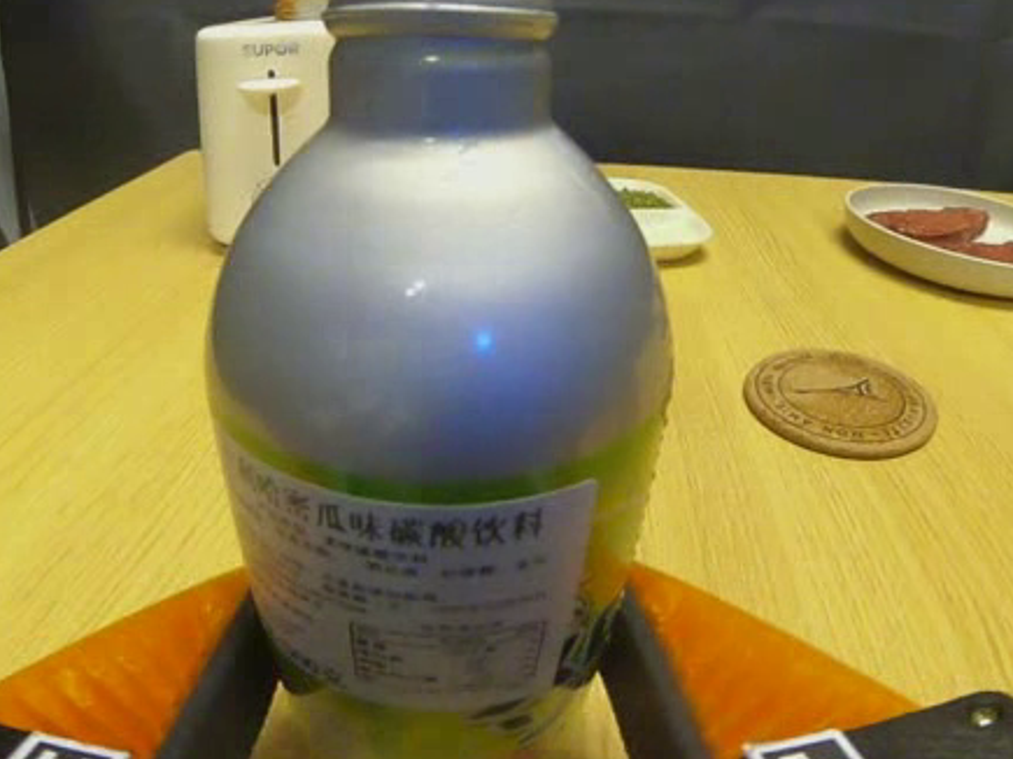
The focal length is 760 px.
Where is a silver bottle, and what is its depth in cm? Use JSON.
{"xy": [441, 341], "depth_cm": 8.0}
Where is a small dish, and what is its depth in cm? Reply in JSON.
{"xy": [667, 217], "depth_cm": 49.9}
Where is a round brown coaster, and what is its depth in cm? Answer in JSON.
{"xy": [839, 406], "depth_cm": 29.1}
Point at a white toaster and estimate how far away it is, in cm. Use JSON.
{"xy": [264, 119], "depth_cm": 40.9}
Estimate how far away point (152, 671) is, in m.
0.099
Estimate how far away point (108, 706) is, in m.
0.087
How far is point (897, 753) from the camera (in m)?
0.063
